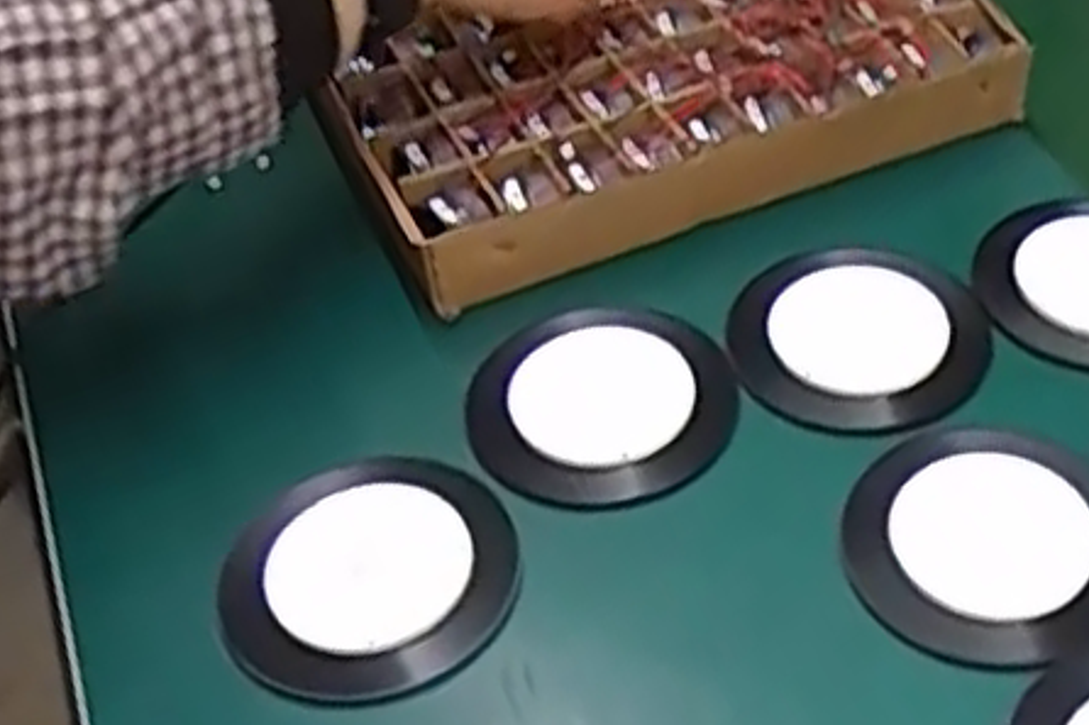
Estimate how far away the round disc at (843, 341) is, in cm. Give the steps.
Endpoints: (725, 341), (993, 341)
True span: about 10.5 cm
Apparent span = 993 - 725 = 268 px
Focal length: about 1500 px
Distance = focal length * true span / apparent span = 1500 * 10.5 / 268 = 58.8 cm
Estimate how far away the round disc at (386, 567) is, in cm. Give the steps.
Endpoints: (217, 582), (519, 582)
True span: about 10.4 cm
Apparent span = 519 - 217 = 302 px
Distance = focal length * true span / apparent span = 1500 * 10.4 / 302 = 51.7 cm
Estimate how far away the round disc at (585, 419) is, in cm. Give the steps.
Endpoints: (464, 407), (739, 407)
True span: about 10.4 cm
Apparent span = 739 - 464 = 275 px
Distance = focal length * true span / apparent span = 1500 * 10.4 / 275 = 56.7 cm
